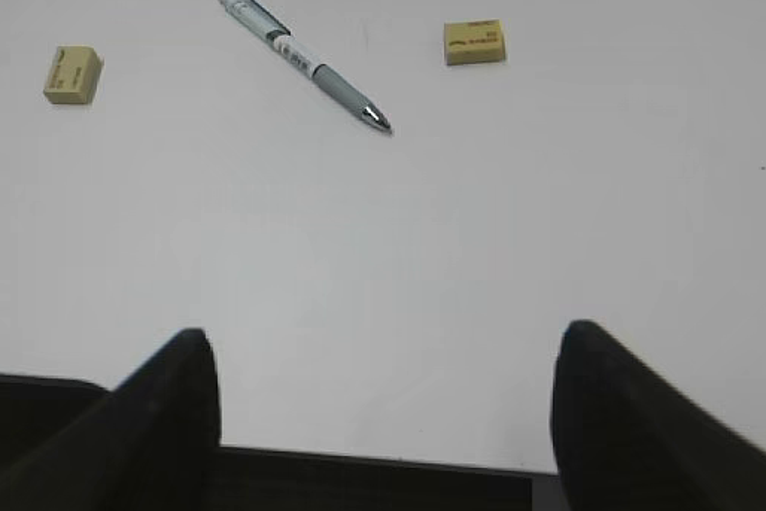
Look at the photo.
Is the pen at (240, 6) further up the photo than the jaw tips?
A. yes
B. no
A
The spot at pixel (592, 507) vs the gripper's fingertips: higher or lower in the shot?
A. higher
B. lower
B
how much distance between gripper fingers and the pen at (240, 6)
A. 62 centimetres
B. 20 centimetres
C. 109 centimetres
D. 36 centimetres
D
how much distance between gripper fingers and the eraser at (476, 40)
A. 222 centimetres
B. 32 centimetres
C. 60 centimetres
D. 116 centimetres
B
